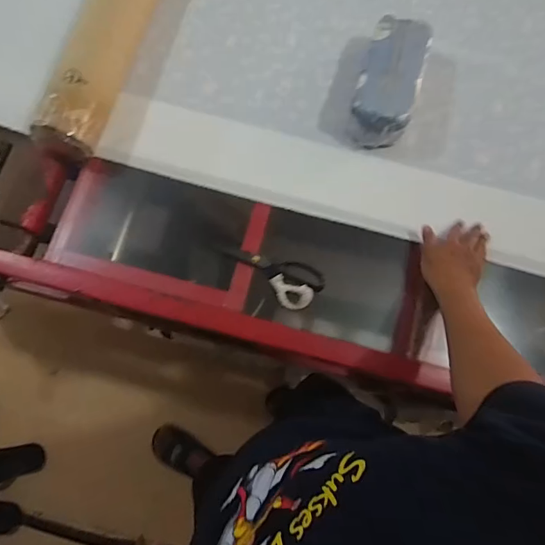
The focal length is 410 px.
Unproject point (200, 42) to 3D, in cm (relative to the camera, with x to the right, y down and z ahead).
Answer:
(-14.6, -46.6, 83.0)

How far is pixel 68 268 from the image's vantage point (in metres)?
0.702

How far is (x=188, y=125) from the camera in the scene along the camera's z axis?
0.789m

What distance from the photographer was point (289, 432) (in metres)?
0.553

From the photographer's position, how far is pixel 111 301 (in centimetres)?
70.5

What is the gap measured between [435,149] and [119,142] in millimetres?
601

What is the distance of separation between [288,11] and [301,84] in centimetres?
18.0

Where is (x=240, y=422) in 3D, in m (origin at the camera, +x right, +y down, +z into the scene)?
(-0.120, 0.553, 1.515)

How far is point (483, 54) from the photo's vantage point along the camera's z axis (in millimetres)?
818

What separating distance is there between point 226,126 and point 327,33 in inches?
11.81

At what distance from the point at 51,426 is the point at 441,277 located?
152.8 centimetres

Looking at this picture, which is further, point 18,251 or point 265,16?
point 265,16

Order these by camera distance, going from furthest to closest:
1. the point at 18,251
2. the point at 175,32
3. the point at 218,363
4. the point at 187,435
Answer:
1. the point at 218,363
2. the point at 187,435
3. the point at 175,32
4. the point at 18,251

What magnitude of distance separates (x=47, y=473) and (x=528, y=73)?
1857 millimetres

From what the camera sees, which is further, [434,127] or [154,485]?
[154,485]

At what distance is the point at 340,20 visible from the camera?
33.89 inches

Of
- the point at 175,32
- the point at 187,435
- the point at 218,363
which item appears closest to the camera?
the point at 175,32

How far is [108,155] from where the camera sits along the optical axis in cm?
75.5

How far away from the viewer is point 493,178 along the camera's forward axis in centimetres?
75.6

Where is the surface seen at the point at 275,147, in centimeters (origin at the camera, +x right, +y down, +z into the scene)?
(0.6, -24.4, 80.3)

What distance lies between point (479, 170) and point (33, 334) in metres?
1.611

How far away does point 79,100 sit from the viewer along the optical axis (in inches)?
27.24
